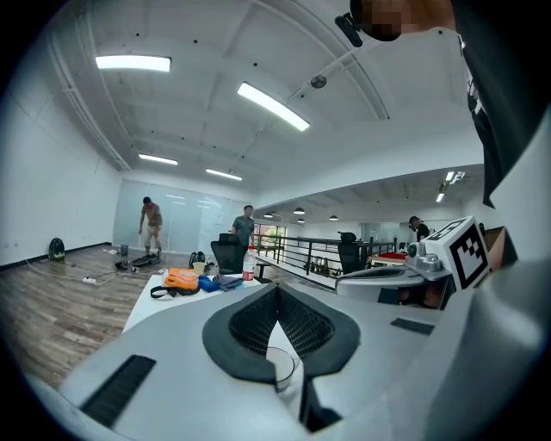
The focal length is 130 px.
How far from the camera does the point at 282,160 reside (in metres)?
4.442

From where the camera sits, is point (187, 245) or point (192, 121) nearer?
point (192, 121)

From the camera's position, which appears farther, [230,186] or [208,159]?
[230,186]

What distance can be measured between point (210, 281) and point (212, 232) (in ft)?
15.345

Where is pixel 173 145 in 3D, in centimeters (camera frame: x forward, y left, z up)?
(333.2, 348.6, 252.9)

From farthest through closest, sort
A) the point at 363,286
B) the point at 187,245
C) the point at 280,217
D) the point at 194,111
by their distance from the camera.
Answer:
the point at 280,217 > the point at 187,245 > the point at 194,111 > the point at 363,286

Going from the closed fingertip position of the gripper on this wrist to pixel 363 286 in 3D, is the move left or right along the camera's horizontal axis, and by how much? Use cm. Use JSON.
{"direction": "right", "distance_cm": 8.8}

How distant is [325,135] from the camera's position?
300.7 centimetres

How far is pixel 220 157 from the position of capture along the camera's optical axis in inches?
172.08

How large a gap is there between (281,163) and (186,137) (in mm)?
3374

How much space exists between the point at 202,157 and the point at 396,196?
761.5cm

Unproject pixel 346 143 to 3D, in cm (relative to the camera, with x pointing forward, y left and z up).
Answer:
(254.0, -160.2, 177.3)

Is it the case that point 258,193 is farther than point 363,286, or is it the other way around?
point 258,193

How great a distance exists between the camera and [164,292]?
1.295ft

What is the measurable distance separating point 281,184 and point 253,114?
2.363 meters

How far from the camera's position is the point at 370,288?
0.115m

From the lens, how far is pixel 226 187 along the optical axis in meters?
5.329

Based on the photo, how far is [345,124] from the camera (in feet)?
8.166

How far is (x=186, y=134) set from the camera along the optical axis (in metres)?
3.172

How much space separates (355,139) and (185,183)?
5653 millimetres

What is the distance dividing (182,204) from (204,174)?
153.2cm

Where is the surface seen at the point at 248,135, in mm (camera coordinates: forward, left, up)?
(3387, 842, 2486)

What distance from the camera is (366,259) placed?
2.027 metres

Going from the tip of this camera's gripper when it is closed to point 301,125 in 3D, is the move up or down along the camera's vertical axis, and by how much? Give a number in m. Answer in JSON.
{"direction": "up", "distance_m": 1.631}

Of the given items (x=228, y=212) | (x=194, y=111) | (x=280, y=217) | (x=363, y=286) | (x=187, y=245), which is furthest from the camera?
(x=280, y=217)

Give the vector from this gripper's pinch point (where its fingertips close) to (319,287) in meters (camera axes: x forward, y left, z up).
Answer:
(2.469, -0.924, -1.415)

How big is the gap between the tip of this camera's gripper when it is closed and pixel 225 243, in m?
1.887
